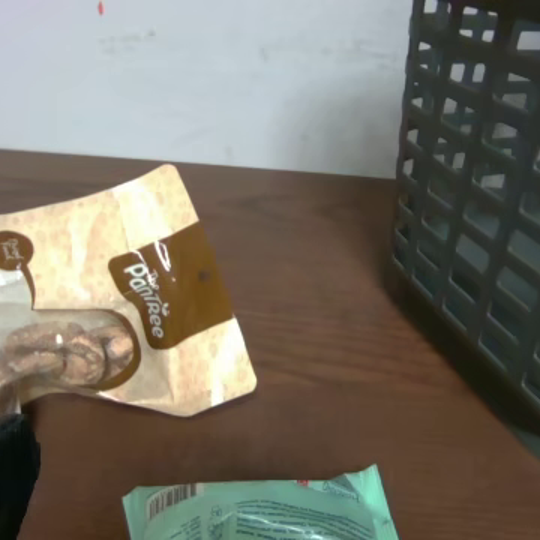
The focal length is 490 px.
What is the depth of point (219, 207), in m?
0.510
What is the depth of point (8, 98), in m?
0.571
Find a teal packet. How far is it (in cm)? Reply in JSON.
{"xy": [272, 509], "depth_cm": 19.4}
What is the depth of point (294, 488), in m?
0.207
